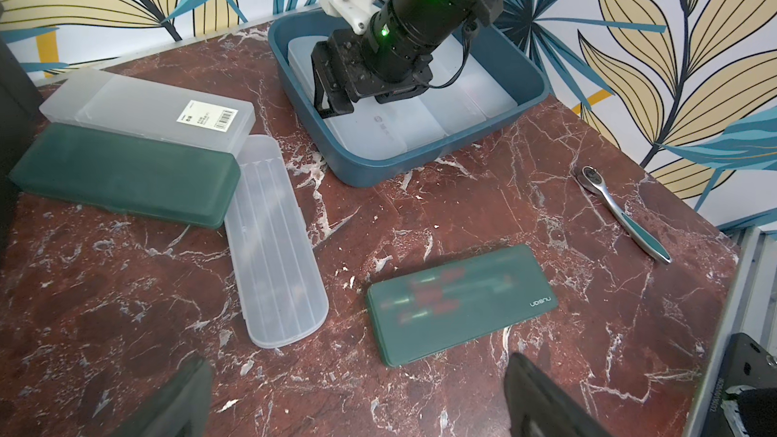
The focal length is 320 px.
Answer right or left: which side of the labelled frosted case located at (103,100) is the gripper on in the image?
Right
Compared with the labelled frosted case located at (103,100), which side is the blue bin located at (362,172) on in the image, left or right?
Right
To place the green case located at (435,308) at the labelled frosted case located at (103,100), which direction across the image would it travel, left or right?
Left
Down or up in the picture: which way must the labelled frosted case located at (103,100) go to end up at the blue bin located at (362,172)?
Down
